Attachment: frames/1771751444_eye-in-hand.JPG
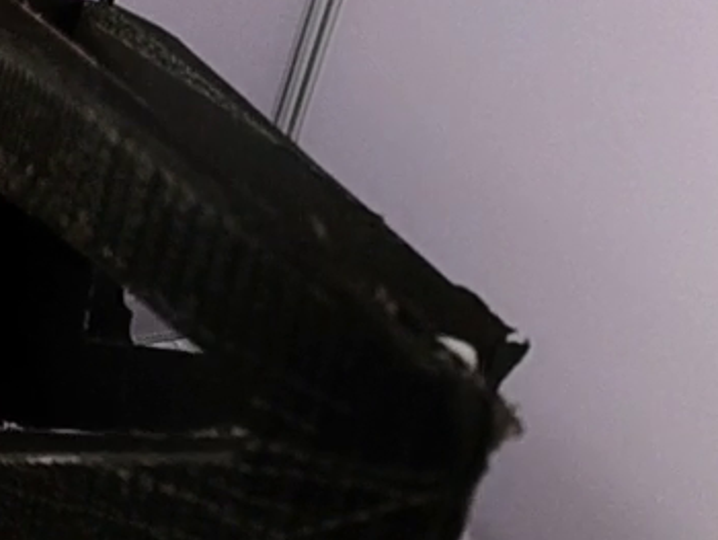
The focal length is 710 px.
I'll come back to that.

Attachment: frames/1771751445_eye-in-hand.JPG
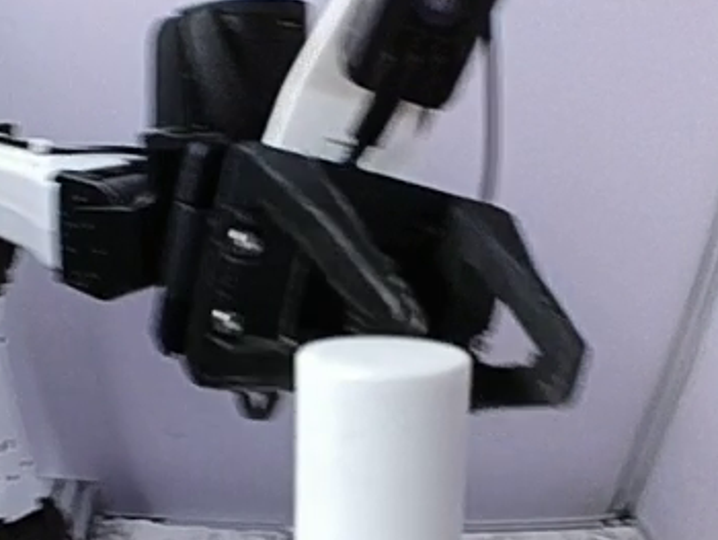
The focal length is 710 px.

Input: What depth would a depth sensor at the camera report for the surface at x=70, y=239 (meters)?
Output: The depth is 0.30m.
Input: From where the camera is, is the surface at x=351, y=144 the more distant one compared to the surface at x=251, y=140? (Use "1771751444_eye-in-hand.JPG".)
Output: yes
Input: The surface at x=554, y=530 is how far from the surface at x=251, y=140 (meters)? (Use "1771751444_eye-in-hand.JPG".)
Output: They're about 0.67m apart.
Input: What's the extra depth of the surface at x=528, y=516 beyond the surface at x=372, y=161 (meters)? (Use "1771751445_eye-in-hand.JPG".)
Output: It's 0.69m deeper.
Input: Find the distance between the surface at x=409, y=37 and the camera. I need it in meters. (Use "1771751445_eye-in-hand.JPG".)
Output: 0.21m from the camera.
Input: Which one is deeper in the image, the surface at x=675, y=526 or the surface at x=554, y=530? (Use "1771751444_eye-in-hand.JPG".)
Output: The more distant is the surface at x=554, y=530.
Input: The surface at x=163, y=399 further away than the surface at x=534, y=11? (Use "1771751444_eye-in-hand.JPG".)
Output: no
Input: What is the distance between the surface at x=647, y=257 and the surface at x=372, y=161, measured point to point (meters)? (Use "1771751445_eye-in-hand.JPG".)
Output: Close to 0.71m.
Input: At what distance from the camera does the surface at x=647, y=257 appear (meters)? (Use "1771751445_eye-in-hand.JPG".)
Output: It's roughly 0.84m from the lens.
